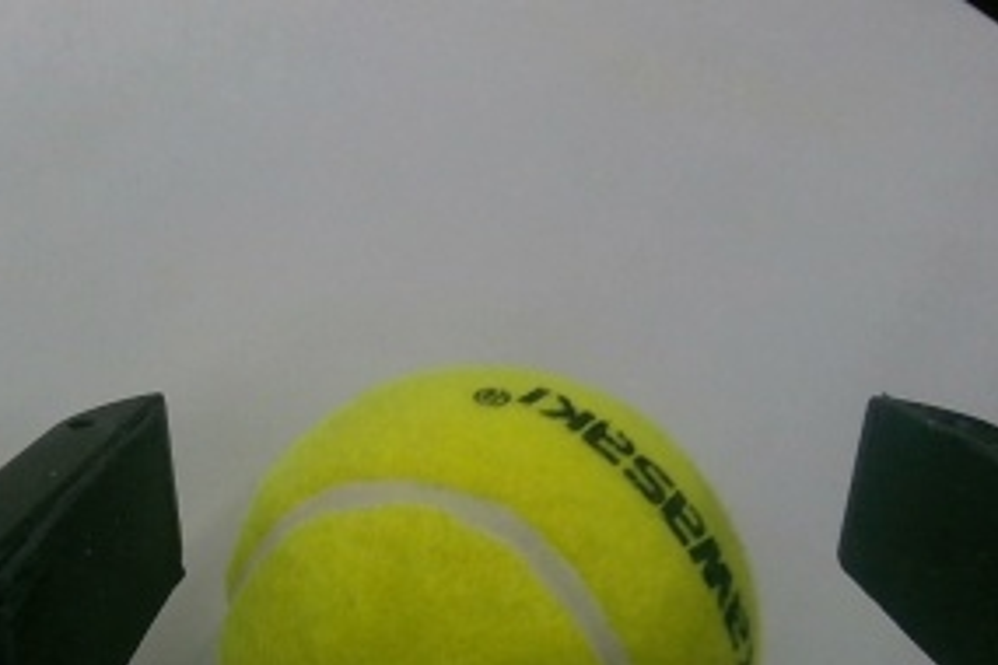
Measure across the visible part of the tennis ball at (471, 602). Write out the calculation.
True size ≈ 5.4 cm
Edges: (229, 602), (754, 602)
Size in pixels = 754 - 229 = 525 px
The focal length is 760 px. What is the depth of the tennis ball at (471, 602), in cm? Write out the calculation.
Distance = focal length × true size / size in pixels = 760 × 5.4 / 525 = 7.8 cm
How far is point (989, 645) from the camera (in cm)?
7.9
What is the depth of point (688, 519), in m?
0.08
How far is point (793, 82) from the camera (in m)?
0.22
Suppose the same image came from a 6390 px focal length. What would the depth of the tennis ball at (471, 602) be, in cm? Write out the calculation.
Distance = focal length × true size / size in pixels = 6390 × 5.4 / 525 = 65.7 cm
